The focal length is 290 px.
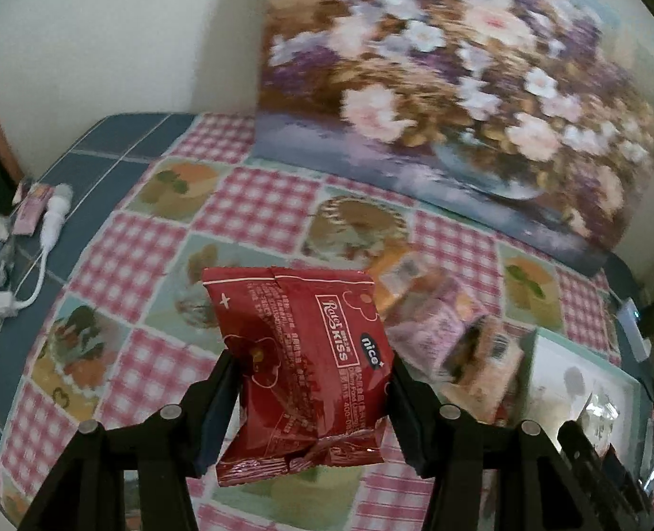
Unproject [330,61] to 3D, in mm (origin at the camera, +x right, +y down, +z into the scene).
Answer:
(8, -239, 280)

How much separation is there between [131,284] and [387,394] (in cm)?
28.2

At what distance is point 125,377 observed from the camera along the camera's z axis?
0.677ft

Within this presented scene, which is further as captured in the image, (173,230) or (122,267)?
(173,230)

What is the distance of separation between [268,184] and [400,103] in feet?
0.627

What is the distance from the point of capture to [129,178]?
34.6 centimetres

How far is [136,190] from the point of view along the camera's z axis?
332 mm

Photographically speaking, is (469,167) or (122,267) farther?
(469,167)

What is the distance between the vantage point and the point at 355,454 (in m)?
0.093

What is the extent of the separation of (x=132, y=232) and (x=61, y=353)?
16.8cm

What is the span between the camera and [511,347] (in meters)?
0.232

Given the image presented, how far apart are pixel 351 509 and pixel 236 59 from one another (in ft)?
1.938

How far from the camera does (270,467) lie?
0.081 meters

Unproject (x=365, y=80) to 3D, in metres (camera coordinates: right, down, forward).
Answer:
(0.047, -0.214, 0.288)

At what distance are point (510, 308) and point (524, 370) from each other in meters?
0.082

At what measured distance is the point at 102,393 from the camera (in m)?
0.192

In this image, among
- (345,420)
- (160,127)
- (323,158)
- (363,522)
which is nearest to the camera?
(345,420)

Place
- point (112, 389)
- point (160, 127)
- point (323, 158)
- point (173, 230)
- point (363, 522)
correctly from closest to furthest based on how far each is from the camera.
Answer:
point (363, 522) < point (112, 389) < point (173, 230) < point (323, 158) < point (160, 127)

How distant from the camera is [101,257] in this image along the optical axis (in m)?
0.270

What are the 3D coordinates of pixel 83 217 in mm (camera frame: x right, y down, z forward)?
(-338, -74, 300)

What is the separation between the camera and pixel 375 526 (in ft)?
0.540

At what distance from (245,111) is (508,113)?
15.87 inches

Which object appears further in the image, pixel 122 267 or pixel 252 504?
pixel 122 267
